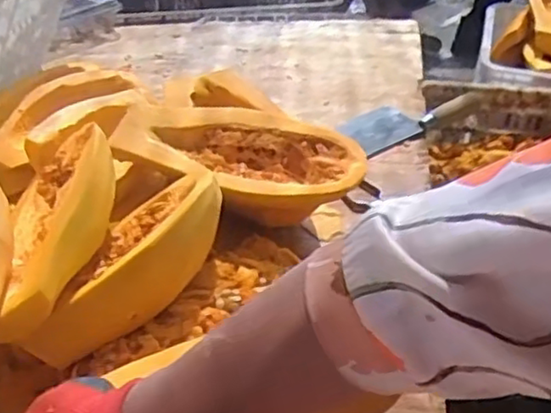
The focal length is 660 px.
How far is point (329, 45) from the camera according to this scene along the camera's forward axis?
1.170 m

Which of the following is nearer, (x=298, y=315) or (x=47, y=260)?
(x=298, y=315)

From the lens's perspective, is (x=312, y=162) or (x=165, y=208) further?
(x=312, y=162)

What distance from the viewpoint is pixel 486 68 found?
3.727 ft

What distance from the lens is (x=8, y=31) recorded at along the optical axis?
2.808 feet

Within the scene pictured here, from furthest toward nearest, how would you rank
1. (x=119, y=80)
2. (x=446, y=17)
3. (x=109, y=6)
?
(x=446, y=17), (x=109, y=6), (x=119, y=80)

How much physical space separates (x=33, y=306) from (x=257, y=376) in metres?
0.220

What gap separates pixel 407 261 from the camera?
0.933 feet

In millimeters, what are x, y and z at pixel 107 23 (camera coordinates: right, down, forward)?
(-329, -358, 1282)

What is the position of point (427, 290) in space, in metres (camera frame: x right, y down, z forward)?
(0.063, 0.035, 0.279)

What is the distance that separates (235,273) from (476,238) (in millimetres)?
364

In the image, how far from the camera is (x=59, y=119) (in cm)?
68.6

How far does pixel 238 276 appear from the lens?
60.8 centimetres

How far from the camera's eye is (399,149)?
886 mm

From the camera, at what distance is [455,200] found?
296 millimetres

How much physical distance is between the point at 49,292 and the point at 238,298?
0.586ft

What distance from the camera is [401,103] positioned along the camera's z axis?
0.993 metres

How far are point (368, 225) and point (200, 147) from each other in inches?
15.75

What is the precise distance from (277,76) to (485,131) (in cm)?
35.0

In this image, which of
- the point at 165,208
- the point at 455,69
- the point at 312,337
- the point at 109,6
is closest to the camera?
the point at 312,337

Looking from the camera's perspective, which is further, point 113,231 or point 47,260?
point 113,231

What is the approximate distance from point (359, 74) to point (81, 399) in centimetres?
82.4

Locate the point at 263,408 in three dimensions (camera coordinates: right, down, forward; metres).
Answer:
(-0.006, 0.099, 0.318)
